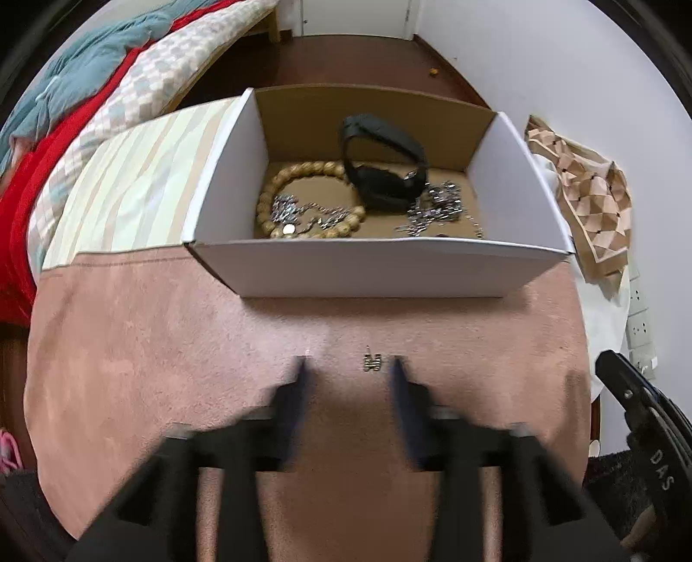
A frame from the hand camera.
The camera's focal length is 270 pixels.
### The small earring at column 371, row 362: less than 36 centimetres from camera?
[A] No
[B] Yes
B

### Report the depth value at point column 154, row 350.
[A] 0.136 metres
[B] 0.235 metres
A

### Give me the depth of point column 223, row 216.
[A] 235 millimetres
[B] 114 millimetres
B

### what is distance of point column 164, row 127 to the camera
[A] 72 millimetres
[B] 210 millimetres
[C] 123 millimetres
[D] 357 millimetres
B

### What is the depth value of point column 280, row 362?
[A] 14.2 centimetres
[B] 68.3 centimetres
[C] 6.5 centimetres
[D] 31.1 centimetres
A

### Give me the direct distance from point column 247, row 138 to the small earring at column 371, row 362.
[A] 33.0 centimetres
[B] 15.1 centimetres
B

